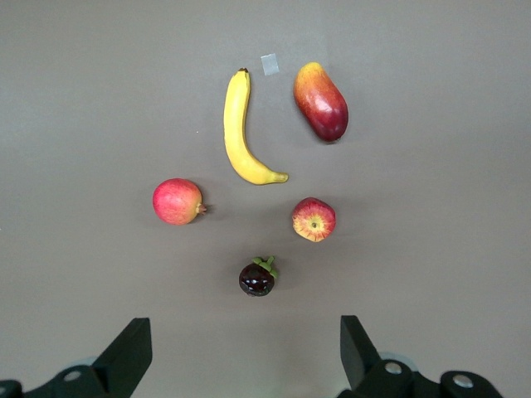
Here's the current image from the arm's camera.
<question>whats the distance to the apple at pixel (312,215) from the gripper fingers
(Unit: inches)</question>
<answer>roughly 13.9 in</answer>
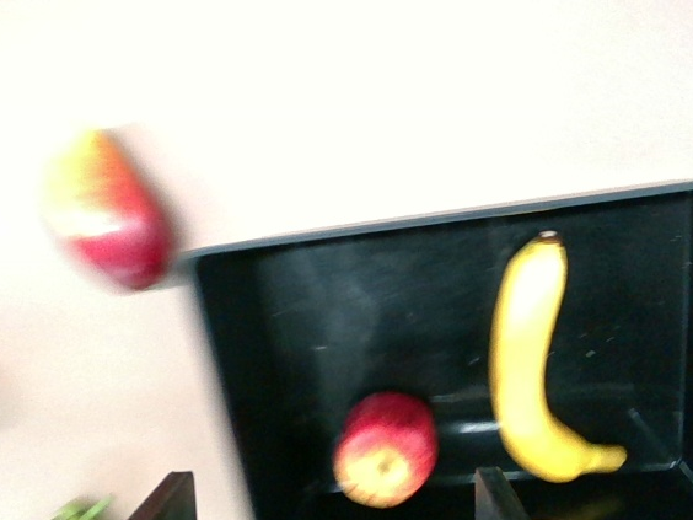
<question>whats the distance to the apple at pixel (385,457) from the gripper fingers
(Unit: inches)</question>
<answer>roughly 6.8 in</answer>
